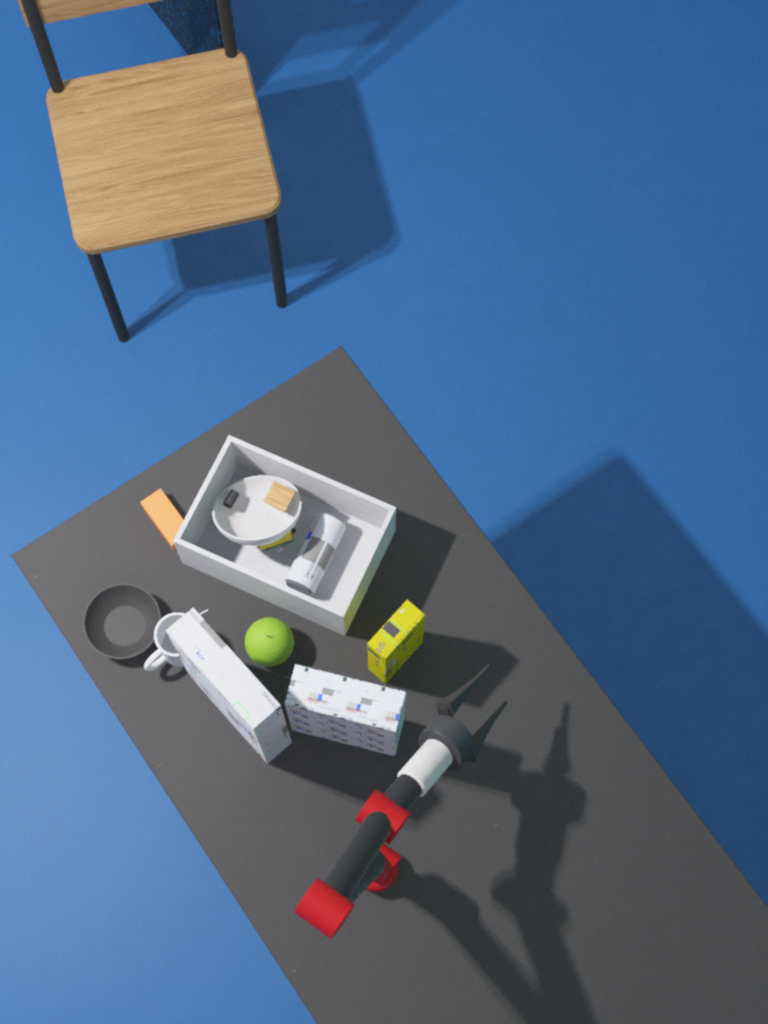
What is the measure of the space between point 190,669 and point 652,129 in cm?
208.5

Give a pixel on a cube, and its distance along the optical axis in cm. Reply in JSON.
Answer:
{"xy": [279, 496], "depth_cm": 249.5}

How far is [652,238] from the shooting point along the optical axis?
3716 millimetres

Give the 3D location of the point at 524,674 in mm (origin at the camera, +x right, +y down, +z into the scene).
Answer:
(229, 265, 2520)

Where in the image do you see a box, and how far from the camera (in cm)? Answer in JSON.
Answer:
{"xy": [230, 685], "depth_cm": 221.9}

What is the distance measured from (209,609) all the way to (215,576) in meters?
0.06

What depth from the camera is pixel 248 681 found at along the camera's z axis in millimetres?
2221

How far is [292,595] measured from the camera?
96.33 inches

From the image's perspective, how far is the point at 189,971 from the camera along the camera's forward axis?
316.5cm

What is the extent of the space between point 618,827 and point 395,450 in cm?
72.8

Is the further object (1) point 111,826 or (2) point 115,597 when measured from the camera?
(1) point 111,826

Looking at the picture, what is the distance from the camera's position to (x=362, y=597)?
255.2 centimetres

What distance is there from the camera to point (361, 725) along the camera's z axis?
7.555 ft

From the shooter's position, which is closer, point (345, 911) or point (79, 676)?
point (345, 911)

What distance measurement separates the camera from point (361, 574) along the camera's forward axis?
96.46 inches

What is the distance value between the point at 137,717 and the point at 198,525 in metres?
0.33

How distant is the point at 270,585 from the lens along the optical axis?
2.45 meters

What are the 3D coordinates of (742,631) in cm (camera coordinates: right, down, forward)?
(78.9, 26.3, 340.0)

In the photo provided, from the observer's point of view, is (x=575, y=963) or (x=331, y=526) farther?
(x=331, y=526)
